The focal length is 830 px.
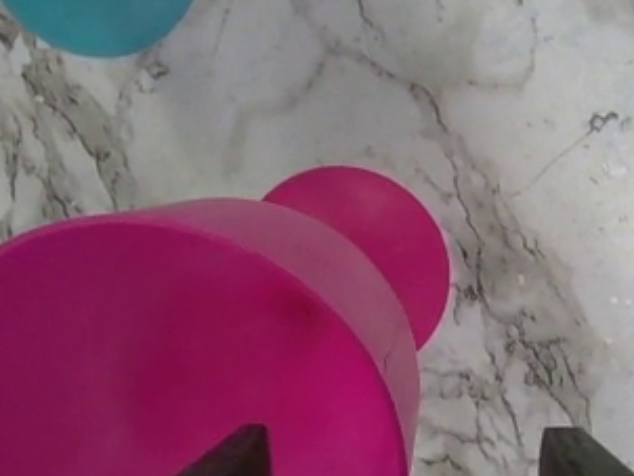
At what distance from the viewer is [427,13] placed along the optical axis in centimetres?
27.2

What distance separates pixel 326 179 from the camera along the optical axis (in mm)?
285

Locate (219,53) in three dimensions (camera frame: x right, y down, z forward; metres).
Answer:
(-0.031, -0.060, 0.290)

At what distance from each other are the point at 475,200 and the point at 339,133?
5.1cm

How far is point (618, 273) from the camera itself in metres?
0.27

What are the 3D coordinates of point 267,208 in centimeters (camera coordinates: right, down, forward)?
(-0.9, -0.5, 16.0)

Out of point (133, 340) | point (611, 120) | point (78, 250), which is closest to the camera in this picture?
point (78, 250)

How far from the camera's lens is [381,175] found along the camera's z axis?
283mm

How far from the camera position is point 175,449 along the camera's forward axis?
0.580ft

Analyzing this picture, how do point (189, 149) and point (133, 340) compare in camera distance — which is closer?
point (133, 340)

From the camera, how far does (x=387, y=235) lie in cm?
28.0

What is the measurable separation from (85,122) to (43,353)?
0.536 feet

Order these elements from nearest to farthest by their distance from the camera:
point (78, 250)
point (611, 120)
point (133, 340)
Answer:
1. point (78, 250)
2. point (133, 340)
3. point (611, 120)

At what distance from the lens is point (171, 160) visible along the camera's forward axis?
0.982ft

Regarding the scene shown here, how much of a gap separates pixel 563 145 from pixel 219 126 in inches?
4.56

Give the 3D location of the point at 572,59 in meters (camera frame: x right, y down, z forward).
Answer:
(0.082, -0.057, 0.264)

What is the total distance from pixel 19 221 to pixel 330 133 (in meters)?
0.12

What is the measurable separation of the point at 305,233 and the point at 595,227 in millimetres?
154

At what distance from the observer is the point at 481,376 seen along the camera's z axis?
0.936ft

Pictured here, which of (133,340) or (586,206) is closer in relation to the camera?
(133,340)

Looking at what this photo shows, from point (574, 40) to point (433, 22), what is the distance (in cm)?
4.5

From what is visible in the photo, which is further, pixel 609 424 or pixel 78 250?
pixel 609 424

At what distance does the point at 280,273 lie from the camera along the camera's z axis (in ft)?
0.41
